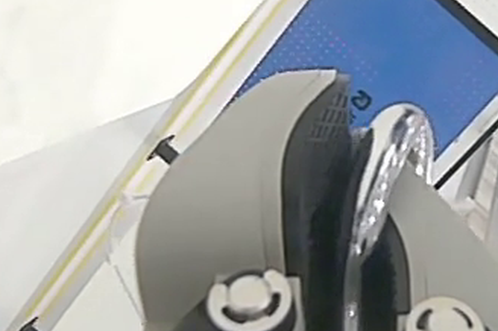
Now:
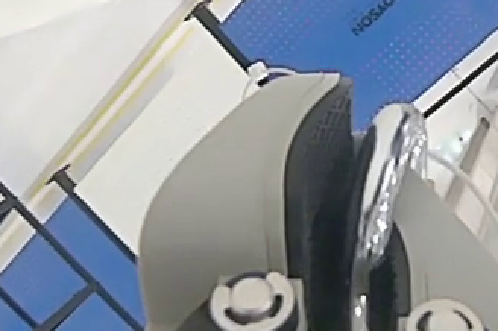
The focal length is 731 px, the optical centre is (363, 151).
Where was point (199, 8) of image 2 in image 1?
[161, 145]
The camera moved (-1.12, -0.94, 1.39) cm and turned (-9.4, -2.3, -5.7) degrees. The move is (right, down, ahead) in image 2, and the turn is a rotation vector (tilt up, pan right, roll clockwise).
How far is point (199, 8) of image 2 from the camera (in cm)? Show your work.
In image 1: (161, 145)
Lens distortion: small
Without the rotation = (161, 145) rotated by (9.4, 2.3, 5.7) degrees = (197, 6)
Shift in x = 197 - 199 = -2 px, too small to triangulate
Depth ~ 370.2 cm
